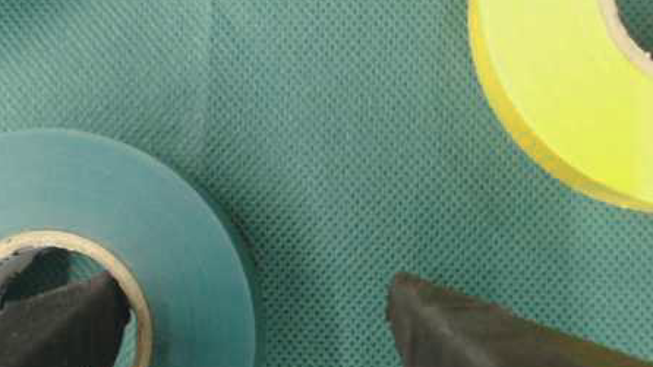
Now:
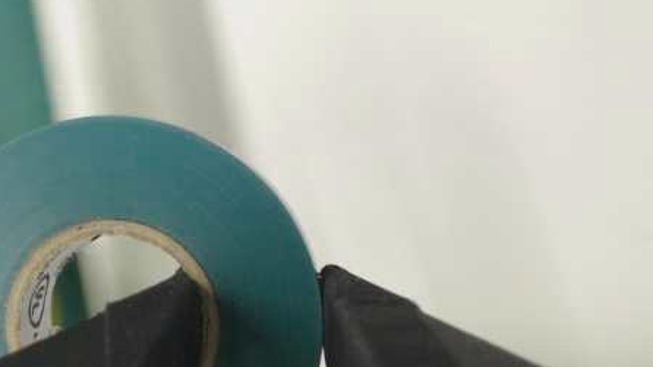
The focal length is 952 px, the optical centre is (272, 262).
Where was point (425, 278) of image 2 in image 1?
out of view
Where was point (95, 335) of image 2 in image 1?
on the gripper
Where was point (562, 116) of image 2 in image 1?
out of view
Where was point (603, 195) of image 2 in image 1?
out of view
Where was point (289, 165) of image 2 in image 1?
out of view
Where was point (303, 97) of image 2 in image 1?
out of view
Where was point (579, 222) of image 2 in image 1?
out of view
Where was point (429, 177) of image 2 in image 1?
out of view
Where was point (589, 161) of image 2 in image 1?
out of view
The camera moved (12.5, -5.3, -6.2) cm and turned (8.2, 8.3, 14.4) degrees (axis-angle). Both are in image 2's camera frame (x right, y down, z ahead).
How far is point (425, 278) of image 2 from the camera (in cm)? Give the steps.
In image 1: out of view, so can't triangulate
Depth by eye: about 25.2 cm
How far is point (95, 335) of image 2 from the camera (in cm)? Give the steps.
In image 1: it moves with the camera, so can't triangulate
Depth by eye: about 11.4 cm
